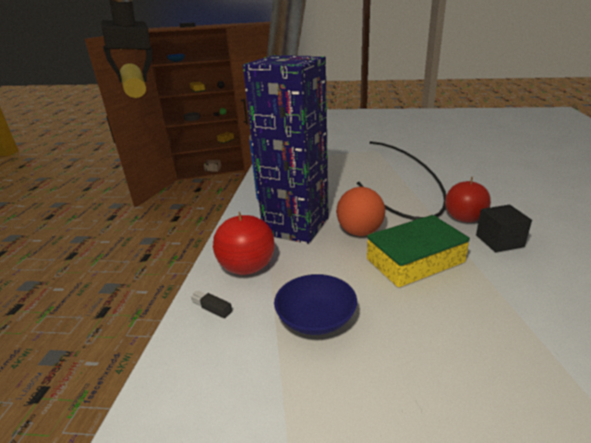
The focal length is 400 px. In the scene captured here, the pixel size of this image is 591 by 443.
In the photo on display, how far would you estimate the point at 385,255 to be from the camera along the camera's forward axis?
1.496 feet

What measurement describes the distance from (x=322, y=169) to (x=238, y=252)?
0.554ft

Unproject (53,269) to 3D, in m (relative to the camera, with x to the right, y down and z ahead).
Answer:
(-0.987, 0.194, 1.686)

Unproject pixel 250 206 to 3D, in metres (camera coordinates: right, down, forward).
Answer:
(-0.071, -0.025, 0.647)

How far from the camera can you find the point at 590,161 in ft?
2.388

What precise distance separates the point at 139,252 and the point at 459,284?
1.563m

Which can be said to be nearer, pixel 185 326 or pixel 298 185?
pixel 185 326

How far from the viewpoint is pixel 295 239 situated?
0.544 metres

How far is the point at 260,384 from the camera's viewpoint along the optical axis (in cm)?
35.2

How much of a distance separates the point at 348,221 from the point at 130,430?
0.324 meters

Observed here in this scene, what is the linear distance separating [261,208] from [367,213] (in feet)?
0.464

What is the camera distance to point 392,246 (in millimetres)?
457

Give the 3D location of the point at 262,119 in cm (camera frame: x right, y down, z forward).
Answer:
(-3.8, -12.1, 47.6)

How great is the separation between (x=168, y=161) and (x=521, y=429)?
7.431 feet

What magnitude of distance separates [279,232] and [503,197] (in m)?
0.367

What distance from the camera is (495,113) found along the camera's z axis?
3.372ft

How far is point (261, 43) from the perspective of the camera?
208.9cm

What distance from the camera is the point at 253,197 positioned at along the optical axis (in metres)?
0.673

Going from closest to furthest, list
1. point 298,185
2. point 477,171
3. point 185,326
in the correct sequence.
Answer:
point 185,326 < point 298,185 < point 477,171

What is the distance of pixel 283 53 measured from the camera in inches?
26.79

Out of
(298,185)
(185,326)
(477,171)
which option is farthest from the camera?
(477,171)

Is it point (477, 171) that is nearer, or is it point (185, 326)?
point (185, 326)
